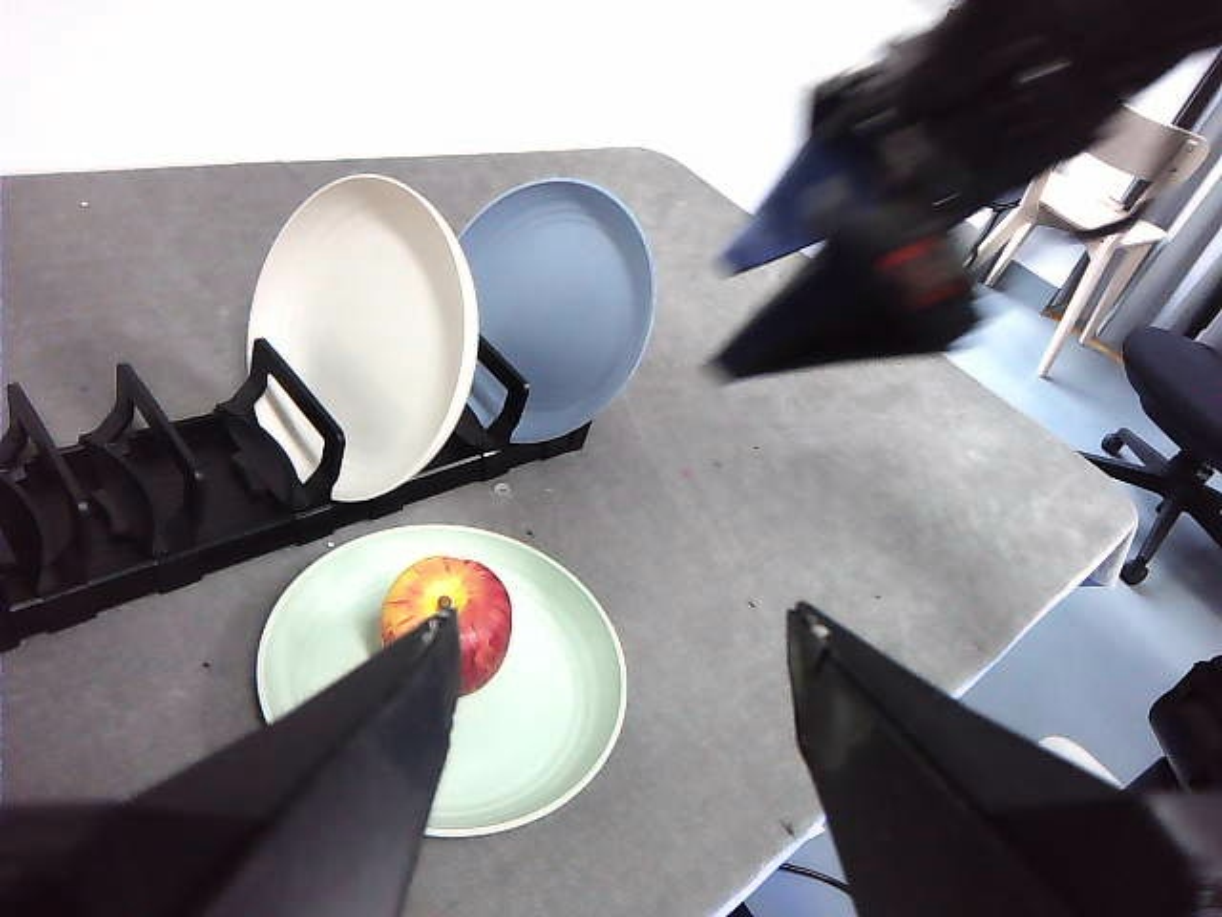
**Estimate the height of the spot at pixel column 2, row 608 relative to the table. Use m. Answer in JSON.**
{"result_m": 0.027}

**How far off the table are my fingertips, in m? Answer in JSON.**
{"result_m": 0.335}

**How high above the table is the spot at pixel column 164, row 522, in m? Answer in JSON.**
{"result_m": 0.024}

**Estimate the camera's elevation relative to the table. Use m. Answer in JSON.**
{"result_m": 0.439}

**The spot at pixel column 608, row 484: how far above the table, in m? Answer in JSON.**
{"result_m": 0.000}

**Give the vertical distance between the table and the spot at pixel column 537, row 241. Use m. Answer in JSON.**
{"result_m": 0.123}

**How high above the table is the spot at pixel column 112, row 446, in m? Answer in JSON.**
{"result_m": 0.026}

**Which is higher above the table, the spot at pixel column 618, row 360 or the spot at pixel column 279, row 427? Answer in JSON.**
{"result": "spot at pixel column 618, row 360"}

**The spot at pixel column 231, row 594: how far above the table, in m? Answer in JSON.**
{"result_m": 0.000}

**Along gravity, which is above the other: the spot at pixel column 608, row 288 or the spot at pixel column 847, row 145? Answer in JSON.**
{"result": "spot at pixel column 847, row 145"}

